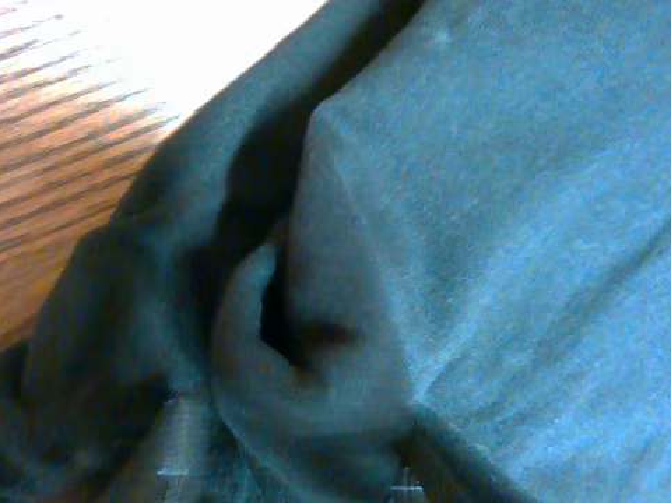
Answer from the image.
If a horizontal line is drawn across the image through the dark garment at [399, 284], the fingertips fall below it.
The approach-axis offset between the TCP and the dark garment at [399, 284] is 4 cm.
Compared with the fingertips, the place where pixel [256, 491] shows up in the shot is lower.
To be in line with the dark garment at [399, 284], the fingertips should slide 3 cm right.
